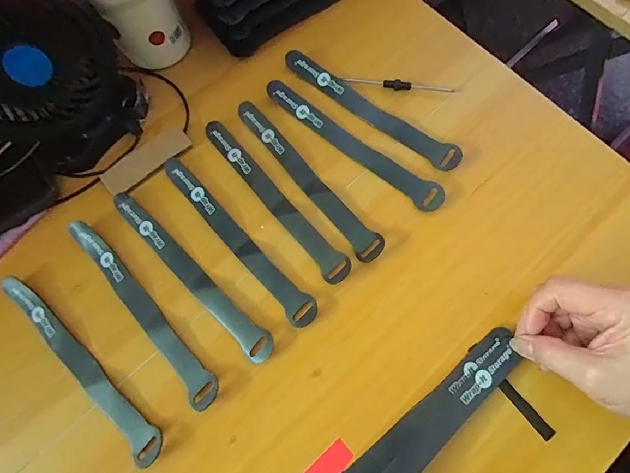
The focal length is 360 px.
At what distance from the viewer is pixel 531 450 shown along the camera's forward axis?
0.267 m

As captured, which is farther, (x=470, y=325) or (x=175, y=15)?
(x=175, y=15)

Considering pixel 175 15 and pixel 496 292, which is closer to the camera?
pixel 496 292

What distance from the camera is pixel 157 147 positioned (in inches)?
13.89

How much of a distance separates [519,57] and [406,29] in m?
0.810

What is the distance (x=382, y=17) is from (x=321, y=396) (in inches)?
14.70

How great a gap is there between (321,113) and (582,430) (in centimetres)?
33.9

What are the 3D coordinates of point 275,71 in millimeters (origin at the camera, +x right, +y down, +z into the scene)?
(-39, -164, 365)

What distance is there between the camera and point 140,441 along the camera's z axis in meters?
0.288

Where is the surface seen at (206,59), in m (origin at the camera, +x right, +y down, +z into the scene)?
(-0.111, -0.182, 0.384)

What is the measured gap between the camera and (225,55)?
1.251ft

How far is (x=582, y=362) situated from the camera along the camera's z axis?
225mm

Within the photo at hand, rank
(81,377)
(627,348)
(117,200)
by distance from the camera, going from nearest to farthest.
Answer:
1. (627,348)
2. (81,377)
3. (117,200)

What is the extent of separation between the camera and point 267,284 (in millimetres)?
312

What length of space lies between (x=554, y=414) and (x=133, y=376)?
331mm

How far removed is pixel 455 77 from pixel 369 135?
0.356 ft

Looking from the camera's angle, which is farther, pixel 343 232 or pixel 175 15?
pixel 175 15

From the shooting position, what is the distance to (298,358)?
0.292 meters

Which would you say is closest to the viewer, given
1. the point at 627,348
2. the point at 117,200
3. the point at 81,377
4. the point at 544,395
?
the point at 627,348

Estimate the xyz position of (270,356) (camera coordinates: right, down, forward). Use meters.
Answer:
(-0.035, 0.096, 0.293)

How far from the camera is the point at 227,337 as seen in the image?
30.5 cm

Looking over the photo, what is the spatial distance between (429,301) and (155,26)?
34.7 centimetres

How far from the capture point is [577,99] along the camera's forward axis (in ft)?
3.081
